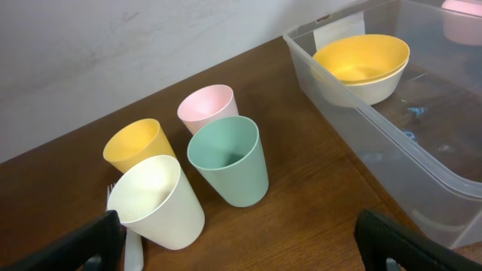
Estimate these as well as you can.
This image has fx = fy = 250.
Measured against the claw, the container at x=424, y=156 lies right.
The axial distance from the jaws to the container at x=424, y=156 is 67 mm.
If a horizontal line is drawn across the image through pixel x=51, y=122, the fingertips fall below it.
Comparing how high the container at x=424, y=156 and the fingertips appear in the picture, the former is higher.
